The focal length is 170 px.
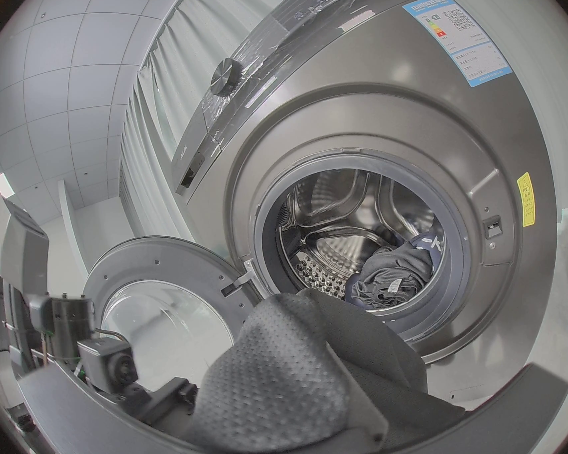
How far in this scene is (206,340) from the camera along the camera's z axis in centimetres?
28.9

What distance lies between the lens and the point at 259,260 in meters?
0.32

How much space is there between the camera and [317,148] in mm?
193

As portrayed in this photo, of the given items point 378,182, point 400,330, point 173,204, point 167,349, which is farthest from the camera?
point 173,204

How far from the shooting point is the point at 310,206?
556 millimetres

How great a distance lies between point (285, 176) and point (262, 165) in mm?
45

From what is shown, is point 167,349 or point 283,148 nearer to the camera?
point 283,148

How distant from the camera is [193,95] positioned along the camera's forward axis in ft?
3.04

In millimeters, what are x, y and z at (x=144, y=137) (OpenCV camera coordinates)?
(-1351, -862, 1278)

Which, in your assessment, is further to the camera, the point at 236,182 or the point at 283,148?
the point at 236,182

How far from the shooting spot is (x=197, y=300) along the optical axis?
0.30 m

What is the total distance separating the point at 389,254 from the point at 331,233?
0.743 feet

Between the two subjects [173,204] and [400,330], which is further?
[173,204]

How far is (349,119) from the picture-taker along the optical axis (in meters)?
0.16

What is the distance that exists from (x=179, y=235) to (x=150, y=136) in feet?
3.08

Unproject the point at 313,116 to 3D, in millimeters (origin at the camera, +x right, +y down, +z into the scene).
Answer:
(34, -129, 177)

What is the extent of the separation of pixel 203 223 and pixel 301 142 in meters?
0.29

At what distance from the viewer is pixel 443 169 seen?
127 mm

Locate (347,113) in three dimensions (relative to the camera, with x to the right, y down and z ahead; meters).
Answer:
(0.067, -0.123, 0.157)

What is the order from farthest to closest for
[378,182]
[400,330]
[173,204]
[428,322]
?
[173,204], [378,182], [400,330], [428,322]

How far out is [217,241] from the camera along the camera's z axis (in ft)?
1.22

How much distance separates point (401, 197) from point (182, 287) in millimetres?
542

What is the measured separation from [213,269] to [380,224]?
0.43 m
